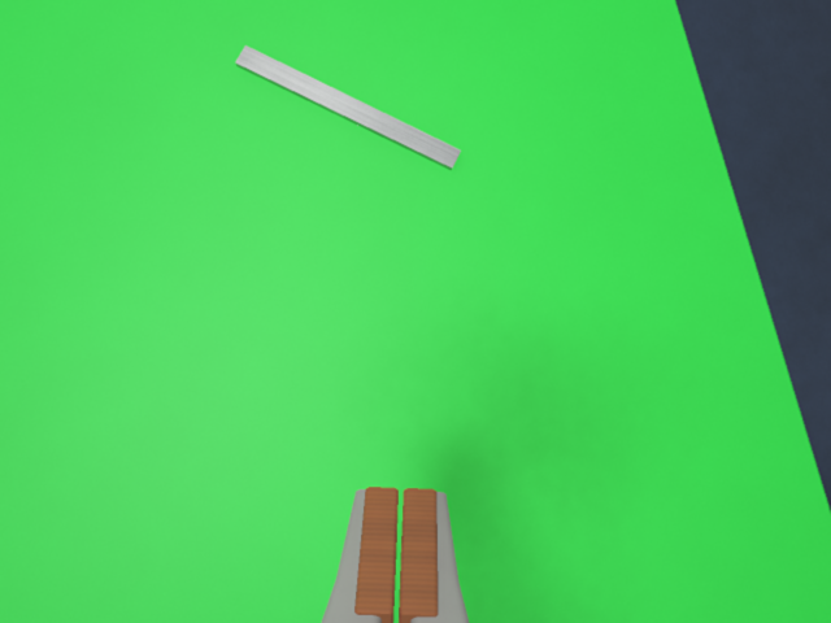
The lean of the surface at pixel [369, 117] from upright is 89 degrees.
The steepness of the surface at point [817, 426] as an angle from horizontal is 0 degrees.
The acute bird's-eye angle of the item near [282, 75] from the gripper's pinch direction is 23 degrees.
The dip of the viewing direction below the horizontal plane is 79 degrees.
